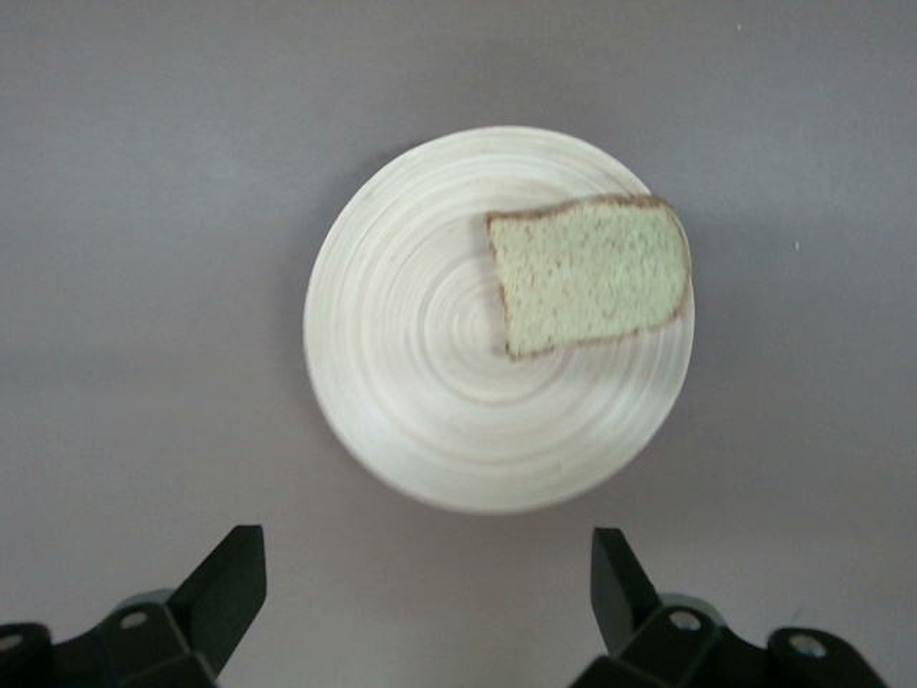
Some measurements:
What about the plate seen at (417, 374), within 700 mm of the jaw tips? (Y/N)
Y

